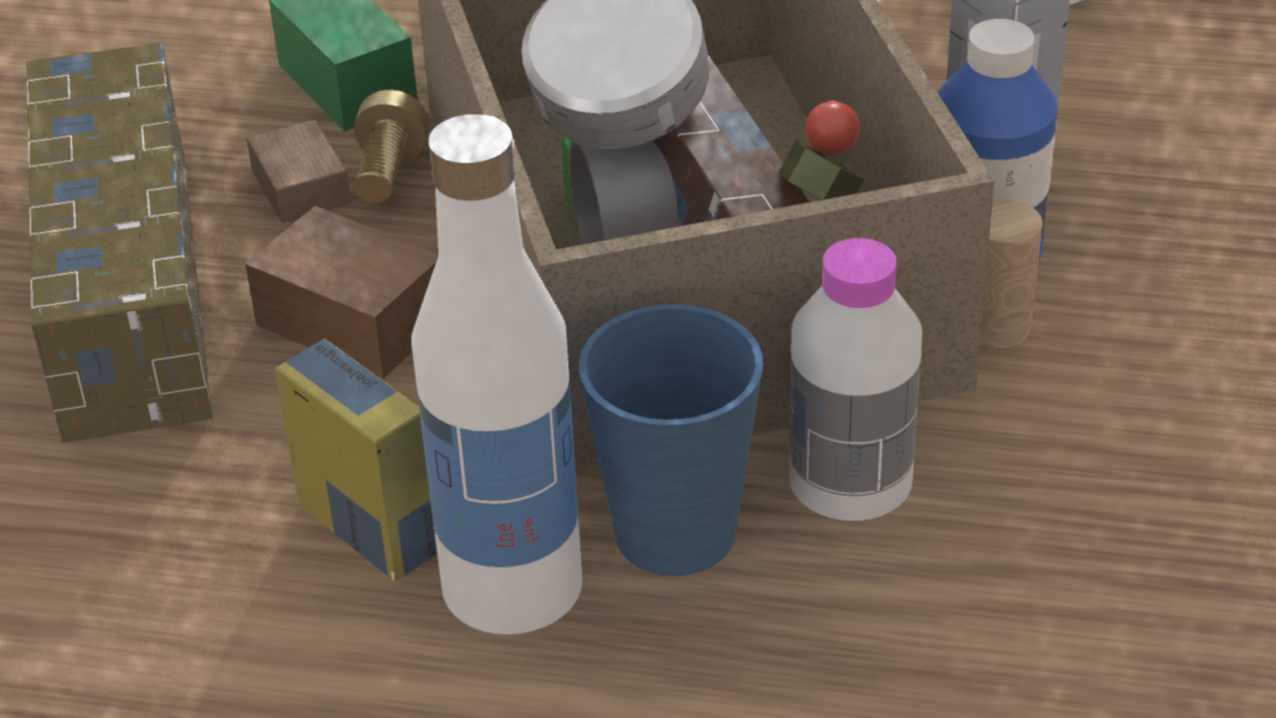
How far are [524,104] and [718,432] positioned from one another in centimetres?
38.0

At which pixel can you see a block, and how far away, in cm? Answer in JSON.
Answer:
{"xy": [342, 288], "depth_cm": 107.7}

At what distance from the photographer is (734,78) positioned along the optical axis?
4.141 feet

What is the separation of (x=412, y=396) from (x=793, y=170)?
0.675ft

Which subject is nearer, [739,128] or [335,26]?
[739,128]

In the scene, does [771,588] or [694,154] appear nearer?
[771,588]

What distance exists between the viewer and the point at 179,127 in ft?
4.094

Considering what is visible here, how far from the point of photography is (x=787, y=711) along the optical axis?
0.924 metres

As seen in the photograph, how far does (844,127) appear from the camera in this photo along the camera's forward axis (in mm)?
1056

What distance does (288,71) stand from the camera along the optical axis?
4.201 ft

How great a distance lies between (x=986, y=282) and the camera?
41.94 inches

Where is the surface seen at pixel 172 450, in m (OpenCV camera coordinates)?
(-0.212, 0.042, 1.052)

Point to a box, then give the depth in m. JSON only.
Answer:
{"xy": [113, 245], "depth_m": 1.052}

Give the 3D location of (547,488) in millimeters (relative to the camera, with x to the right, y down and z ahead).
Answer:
(-36, 51, 916)

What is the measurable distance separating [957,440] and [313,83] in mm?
427

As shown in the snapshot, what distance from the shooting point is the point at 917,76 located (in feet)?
3.447

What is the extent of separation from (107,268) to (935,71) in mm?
477

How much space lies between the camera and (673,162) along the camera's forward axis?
3.550 feet

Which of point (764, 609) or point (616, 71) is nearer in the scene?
point (764, 609)
